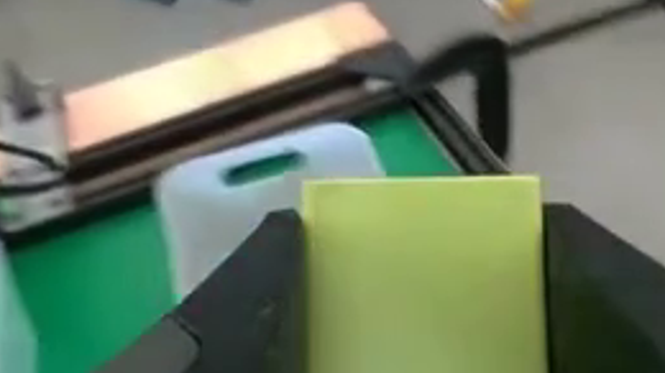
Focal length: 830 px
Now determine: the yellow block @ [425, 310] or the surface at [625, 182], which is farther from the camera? The surface at [625, 182]
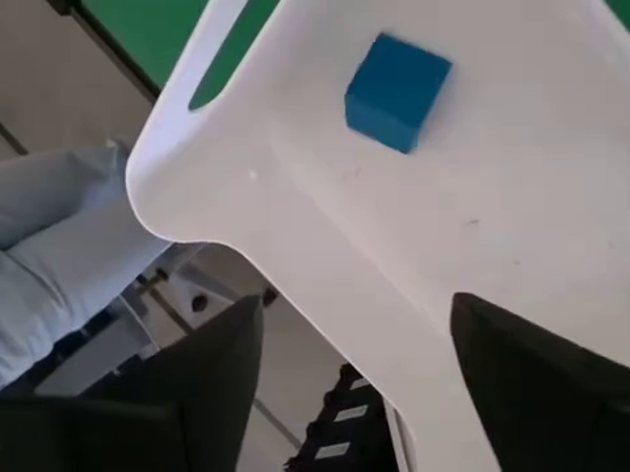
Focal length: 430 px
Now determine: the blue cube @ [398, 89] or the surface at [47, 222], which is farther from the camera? The surface at [47, 222]
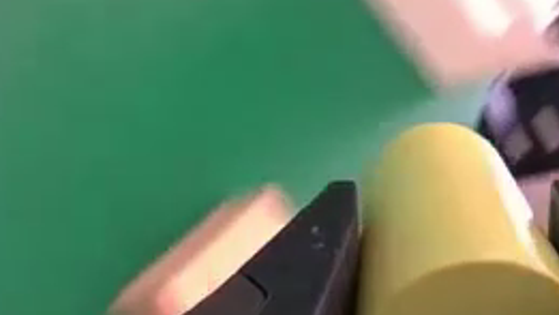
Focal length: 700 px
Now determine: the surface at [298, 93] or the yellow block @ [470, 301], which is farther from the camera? The surface at [298, 93]
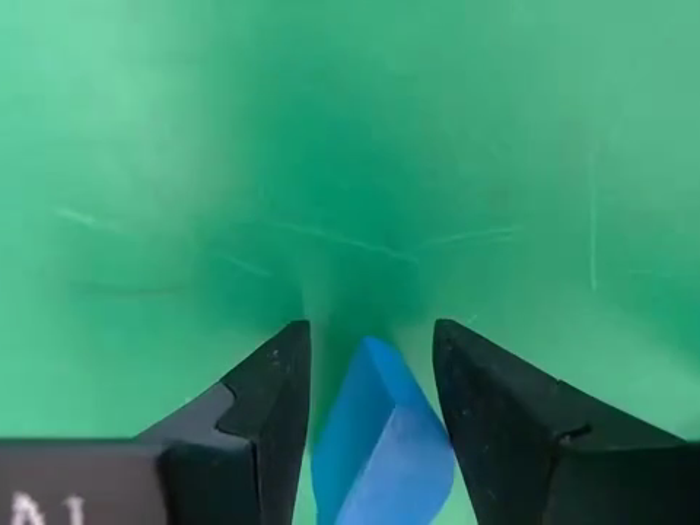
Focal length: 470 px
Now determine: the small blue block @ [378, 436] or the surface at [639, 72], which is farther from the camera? The surface at [639, 72]
